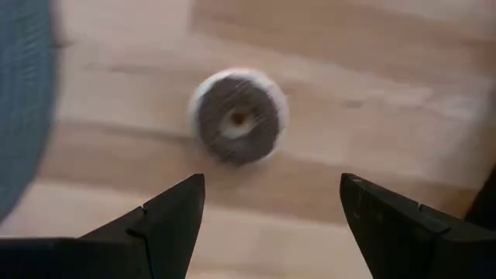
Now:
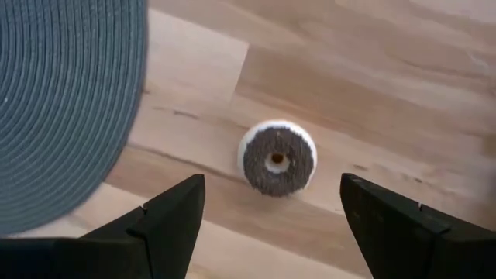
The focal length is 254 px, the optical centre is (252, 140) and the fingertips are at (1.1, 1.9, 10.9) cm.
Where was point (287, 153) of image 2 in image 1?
[251, 112]
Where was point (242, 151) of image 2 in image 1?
[194, 112]
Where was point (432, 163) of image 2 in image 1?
[430, 86]
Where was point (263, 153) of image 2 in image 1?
[219, 113]
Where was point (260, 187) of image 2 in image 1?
[220, 152]
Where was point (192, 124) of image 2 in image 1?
[132, 83]
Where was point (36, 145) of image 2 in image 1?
out of view
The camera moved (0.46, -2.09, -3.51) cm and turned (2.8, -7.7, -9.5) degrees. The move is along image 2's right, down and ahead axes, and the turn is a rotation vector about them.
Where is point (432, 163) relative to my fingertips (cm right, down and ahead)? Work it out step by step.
Same point in image 1: (430, 86)
Lens distortion: small
Without the rotation = (430, 86) rotated by (-2.8, 7.7, 9.5) degrees = (491, 130)
Shift in x = 491 - 432 = 59 px
Pixels from centre = 491 - 252 = 239 px
Depth = (focal length * move right - pixels from centre * move ahead) / shift = (254 * 0.46 - 239 * (-3.51)) / 59 = (116.84 - (-838.89)) / 59 = 955.73 / 59 = 16.2 cm
Right of the camera = (x - centre x) * depth / focal length = (432 - 252) * 16.2 / 254 = 11.5 cm
Down from the camera = (y - centre y) * depth / focal length = (163 - 140) * 16.2 / 254 = 1.5 cm
From the fingertips = (right, down, depth) - fingertips = (11.5, 1.5, 16.2) - (1.1, 1.9, 10.9) = (10.4, -0.4, 5.3) cm
Is that point where the fingertips would close? no
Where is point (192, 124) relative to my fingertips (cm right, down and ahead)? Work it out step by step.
Same point in image 1: (132, 83)
Lens distortion: small
Without the rotation = (132, 83) rotated by (-2.8, 7.7, 9.5) degrees = (182, 83)
Shift in y = 83 - 124 = -41 px
Pixels from centre = 83 - 140 = -57 px
Depth = (focal length * move down - pixels from centre * move ahead) / shift = (254 * (-2.09) - (-57) * (-3.51)) / (-41) = (-530.86 - 200.07) / (-41) = -730.93 / (-41) = 17.8 cm
Right of the camera = (x - centre x) * depth / focal length = (192 - 252) * 17.8 / 254 = -4.2 cm
Down from the camera = (y - centre y) * depth / focal length = (124 - 140) * 17.8 / 254 = -1.1 cm
From the fingertips = (right, down, depth) - fingertips = (-4.2, -1.1, 17.8) - (1.1, 1.9, 10.9) = (-5.3, -3.0, 6.9) cm
Is that point where the fingertips would close? no
